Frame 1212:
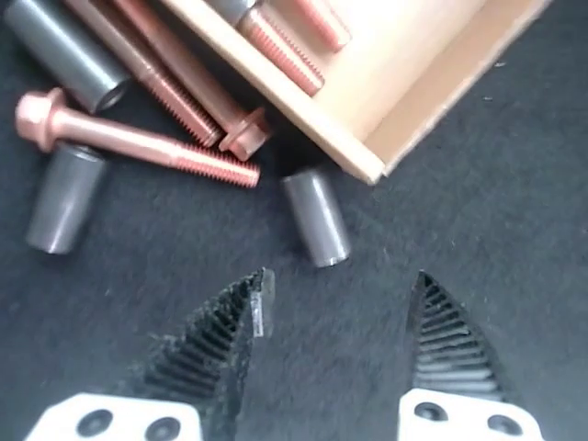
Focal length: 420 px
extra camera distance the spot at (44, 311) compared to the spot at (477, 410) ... 0.088 metres
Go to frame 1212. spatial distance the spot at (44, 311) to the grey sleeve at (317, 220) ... 0.111 metres
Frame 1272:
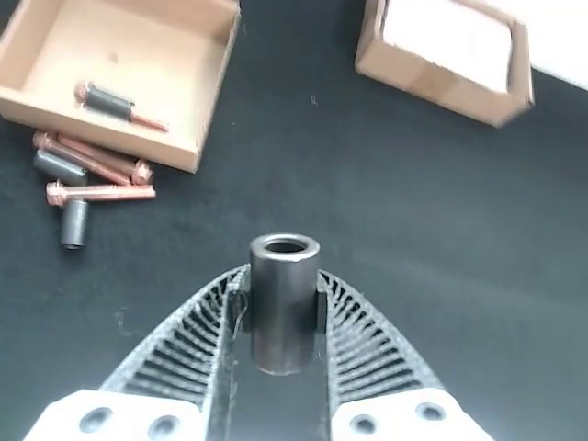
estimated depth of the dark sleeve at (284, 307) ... 0.117 metres
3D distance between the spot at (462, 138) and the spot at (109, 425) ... 0.466 metres
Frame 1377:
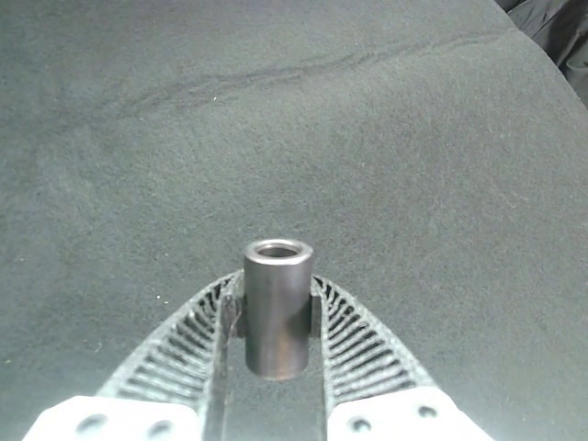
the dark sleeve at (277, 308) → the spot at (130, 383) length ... 0.043 metres
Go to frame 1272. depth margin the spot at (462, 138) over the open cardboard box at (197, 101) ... 0.081 metres
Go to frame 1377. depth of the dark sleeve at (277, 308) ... 0.116 metres
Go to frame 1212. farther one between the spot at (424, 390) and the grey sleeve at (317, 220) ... the grey sleeve at (317, 220)
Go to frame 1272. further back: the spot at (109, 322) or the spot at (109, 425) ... the spot at (109, 322)
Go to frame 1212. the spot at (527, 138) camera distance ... 0.176 metres
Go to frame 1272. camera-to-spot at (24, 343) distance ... 0.287 metres
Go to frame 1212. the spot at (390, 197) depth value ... 0.174 metres
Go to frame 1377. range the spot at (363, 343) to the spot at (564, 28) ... 0.658 metres
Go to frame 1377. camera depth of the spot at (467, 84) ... 0.319 metres
